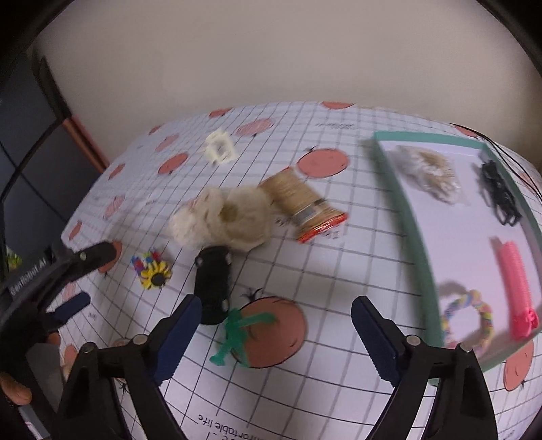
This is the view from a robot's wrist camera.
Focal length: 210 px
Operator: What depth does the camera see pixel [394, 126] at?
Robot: Its depth is about 274 millimeters.
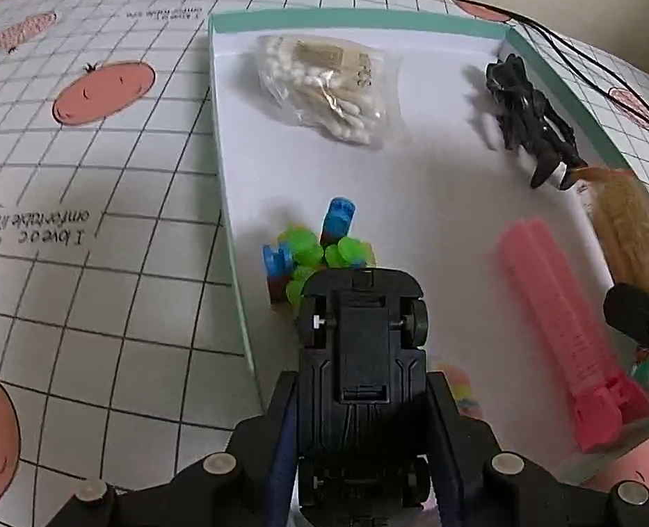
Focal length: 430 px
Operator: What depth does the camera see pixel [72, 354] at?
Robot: Its depth is about 147 millimeters.
